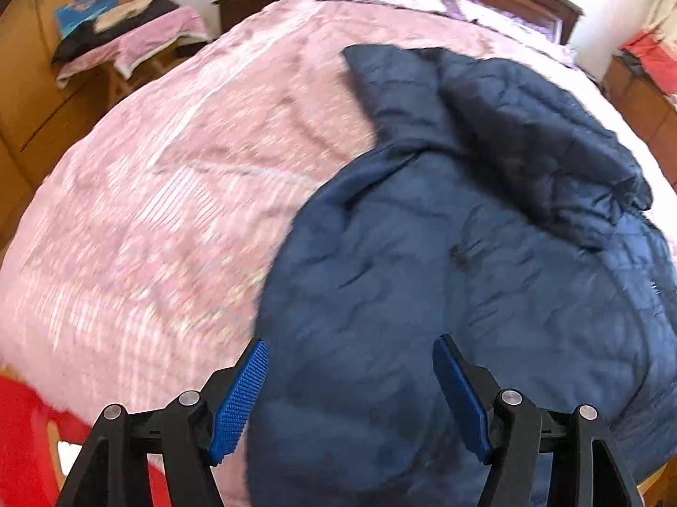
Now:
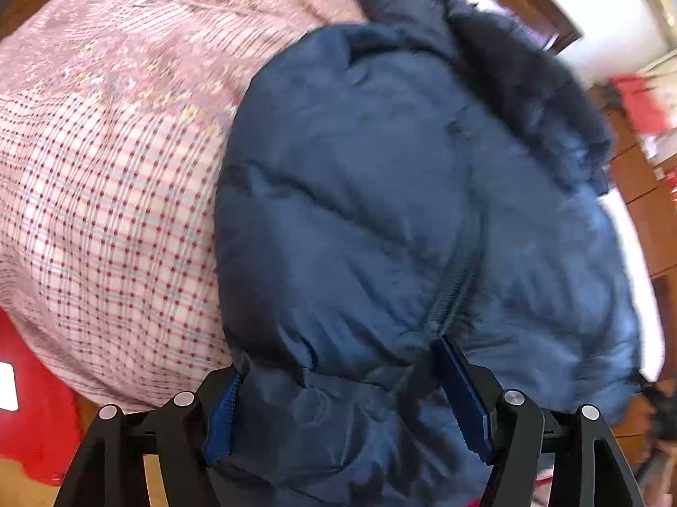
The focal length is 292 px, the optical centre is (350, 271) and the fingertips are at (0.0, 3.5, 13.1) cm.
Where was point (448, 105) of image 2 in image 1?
[452, 221]
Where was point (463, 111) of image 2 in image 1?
[471, 217]
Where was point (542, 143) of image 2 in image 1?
[560, 217]
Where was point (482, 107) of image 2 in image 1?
[494, 199]
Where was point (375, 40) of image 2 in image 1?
[363, 182]
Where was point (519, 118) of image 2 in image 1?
[531, 201]
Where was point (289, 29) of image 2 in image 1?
[290, 183]
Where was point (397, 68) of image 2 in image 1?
[394, 200]
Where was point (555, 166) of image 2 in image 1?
[576, 235]
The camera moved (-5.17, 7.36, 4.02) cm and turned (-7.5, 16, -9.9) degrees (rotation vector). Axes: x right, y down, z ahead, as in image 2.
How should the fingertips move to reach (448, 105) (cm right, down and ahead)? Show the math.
Same point in image 1: (452, 221)
Lens distortion: too large to triangulate
Depth by eye: about 18.2 cm
Right of the camera: about 7.4 cm
Down from the camera: about -12.4 cm
From the fingertips = (right, down, depth) - fingertips = (7.4, -12.4, 18.2) - (0.0, 3.5, 13.1) = (7.4, -15.9, 5.1) cm
Between the fingers? no
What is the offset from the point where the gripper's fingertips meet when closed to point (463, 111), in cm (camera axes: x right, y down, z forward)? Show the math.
Same point in image 1: (471, 217)
Lens distortion: too large to triangulate
Depth by eye: about 19.0 cm
Right of the camera: about 8.9 cm
Down from the camera: about -12.6 cm
From the fingertips = (right, down, depth) - fingertips = (8.9, -12.6, 19.0) - (0.0, 3.5, 13.1) = (8.9, -16.1, 5.9) cm
Between the fingers? no
